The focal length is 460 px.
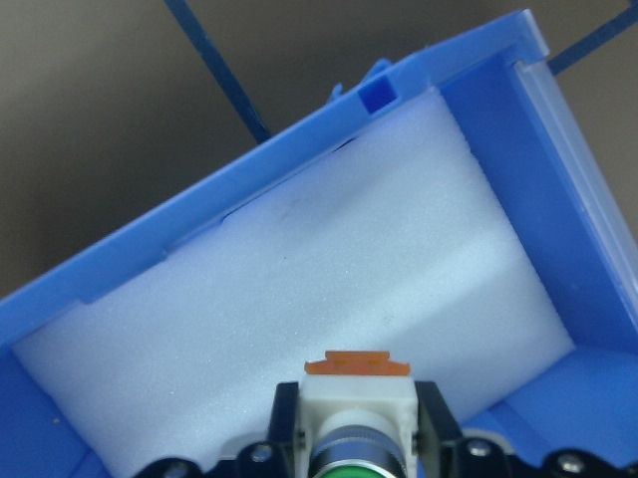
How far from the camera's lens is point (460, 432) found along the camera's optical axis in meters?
0.122

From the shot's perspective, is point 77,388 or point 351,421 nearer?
point 351,421

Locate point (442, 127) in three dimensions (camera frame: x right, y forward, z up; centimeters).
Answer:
(6.9, 26.7, 6.4)

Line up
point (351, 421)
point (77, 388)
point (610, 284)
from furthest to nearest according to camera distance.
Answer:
point (77, 388) > point (610, 284) > point (351, 421)

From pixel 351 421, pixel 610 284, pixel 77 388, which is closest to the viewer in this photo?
pixel 351 421

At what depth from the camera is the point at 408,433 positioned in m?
0.143

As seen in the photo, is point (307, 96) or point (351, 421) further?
point (307, 96)

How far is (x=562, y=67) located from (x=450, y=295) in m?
0.154

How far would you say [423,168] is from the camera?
0.883 ft

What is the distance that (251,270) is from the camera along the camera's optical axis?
26.6cm

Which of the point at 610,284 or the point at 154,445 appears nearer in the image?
the point at 610,284

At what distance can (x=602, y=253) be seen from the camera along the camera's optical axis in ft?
0.776

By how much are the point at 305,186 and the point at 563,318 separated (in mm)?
181

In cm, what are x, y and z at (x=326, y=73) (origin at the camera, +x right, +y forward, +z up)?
(0.2, 26.8, 9.6)

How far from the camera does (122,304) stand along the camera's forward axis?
260 mm

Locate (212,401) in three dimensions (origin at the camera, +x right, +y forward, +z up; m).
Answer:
(-0.065, 0.271, -0.096)

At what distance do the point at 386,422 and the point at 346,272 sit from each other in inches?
5.21

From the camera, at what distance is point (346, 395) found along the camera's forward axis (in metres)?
0.149

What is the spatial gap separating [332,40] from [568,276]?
0.633 ft

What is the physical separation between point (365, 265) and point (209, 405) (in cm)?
12.3

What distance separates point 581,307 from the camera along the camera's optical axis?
27.1 cm

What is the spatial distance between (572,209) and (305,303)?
0.152 metres

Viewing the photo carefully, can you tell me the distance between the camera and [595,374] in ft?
0.872
